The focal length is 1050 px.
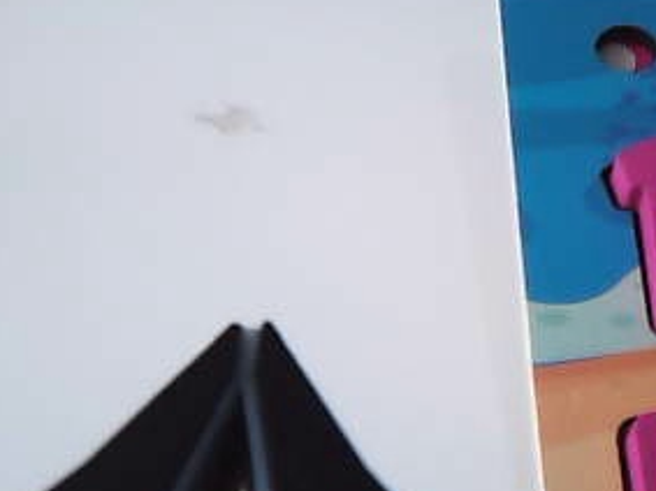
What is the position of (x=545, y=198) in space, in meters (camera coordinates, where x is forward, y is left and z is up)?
(0.212, -0.044, 0.010)

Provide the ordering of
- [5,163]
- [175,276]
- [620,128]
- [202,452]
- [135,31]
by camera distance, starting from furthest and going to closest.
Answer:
[135,31], [5,163], [175,276], [620,128], [202,452]

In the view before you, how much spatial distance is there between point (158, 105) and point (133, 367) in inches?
3.74

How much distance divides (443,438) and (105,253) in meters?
0.099

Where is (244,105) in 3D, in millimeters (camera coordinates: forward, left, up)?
(307, 25, 41)

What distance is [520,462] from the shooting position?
223 mm

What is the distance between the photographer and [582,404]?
0.620 ft

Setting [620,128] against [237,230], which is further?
[237,230]

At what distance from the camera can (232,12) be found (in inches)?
13.42

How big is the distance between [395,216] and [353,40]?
7.9cm

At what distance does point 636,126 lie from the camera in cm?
21.9

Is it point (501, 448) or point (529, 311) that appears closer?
point (529, 311)

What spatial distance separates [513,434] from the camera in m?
0.228

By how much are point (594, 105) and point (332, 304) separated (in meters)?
0.077

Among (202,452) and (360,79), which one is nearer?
(202,452)

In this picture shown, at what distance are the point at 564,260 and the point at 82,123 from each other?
0.521ft

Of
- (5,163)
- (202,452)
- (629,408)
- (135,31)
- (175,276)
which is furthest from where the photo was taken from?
(135,31)

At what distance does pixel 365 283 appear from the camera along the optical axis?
257 millimetres

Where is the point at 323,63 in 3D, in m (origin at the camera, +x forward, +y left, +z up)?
(0.318, 0.001, 0.056)

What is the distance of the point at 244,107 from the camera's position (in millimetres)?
306

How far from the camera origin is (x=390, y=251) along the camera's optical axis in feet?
0.865

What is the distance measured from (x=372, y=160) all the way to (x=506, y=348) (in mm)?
71

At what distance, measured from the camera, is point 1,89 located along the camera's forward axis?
31.7cm
